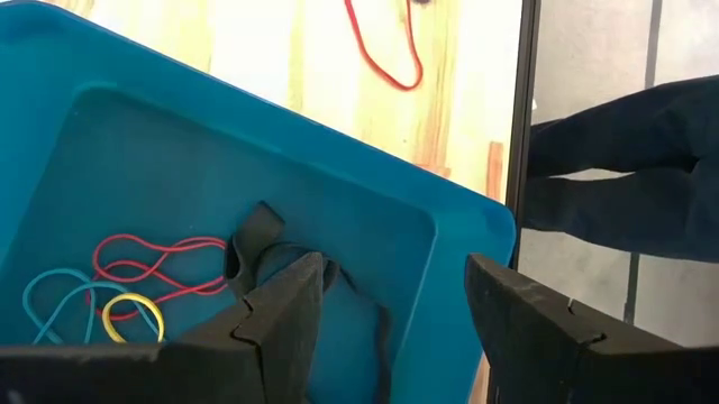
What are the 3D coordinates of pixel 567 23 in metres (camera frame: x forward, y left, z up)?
(1.497, -0.853, 0.759)

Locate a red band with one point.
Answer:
[152, 264]

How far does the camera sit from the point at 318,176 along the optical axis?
23.3cm

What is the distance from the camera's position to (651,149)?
25.15 inches

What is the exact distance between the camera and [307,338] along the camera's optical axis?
0.086m

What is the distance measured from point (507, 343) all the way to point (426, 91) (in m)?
0.216

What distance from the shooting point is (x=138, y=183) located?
0.634 feet

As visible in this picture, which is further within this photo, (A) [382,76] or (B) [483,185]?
(B) [483,185]

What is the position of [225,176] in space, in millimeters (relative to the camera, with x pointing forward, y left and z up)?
(211, 80, 17)

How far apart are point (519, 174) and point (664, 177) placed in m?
0.513

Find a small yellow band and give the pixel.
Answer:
[133,318]

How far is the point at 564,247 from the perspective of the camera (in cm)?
152.2

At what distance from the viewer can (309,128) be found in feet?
0.573

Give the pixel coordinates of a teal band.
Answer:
(56, 303)

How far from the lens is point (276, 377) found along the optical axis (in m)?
0.066

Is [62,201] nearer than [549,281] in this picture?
Yes

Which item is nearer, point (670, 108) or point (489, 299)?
point (489, 299)

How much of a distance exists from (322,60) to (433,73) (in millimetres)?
84

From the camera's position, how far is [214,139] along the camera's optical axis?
0.680 ft

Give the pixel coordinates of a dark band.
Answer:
(253, 237)

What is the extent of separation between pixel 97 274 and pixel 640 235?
80.4 cm
